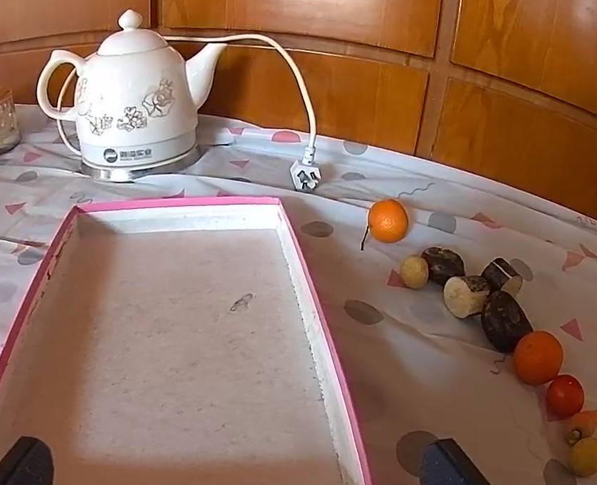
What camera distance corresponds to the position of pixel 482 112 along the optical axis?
52.1 cm

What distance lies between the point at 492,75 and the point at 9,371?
58.6 centimetres

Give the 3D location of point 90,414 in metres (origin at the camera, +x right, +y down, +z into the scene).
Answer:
(-0.113, 0.092, 0.207)

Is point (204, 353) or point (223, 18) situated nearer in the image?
point (204, 353)

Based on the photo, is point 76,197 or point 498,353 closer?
point 498,353

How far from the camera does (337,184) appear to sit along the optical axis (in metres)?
0.513

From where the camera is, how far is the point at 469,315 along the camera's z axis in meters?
0.329

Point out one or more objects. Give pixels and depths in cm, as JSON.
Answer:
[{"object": "white ceramic electric kettle", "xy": [136, 98], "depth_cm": 43.7}, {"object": "shallow pink-rimmed cardboard tray", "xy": [233, 379], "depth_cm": 24.5}]

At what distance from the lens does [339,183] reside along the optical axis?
0.517 metres

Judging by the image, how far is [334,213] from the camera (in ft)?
1.419

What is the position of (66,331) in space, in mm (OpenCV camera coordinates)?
(-153, 56, 257)

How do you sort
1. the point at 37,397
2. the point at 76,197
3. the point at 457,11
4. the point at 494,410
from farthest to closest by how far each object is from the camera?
the point at 457,11, the point at 76,197, the point at 494,410, the point at 37,397

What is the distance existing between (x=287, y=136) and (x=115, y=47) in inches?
9.56

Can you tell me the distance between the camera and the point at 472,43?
0.481 meters

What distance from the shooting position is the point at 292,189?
485 mm

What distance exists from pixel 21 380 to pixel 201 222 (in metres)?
0.208

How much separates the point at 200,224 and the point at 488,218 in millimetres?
341

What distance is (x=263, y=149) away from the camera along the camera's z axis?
569 mm
